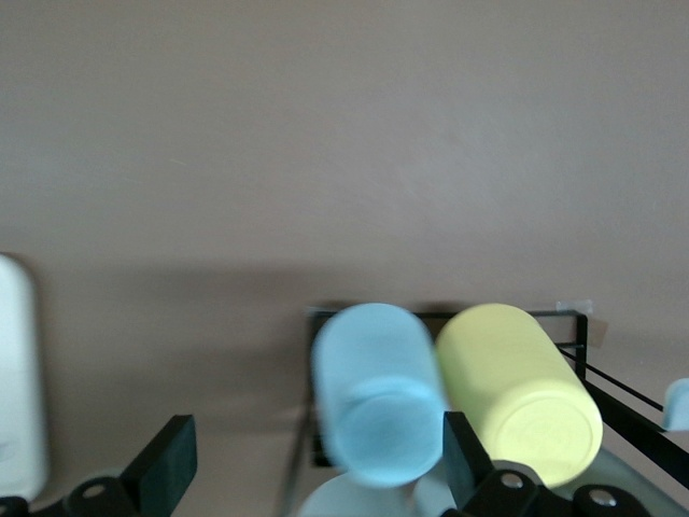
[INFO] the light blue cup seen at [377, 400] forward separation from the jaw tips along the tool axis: 1 in.
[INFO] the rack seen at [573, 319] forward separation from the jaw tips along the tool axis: 7 in.
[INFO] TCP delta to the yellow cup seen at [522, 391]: Right 3 in; up 0 in; forward 1 in.
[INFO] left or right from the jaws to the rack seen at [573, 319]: Right.
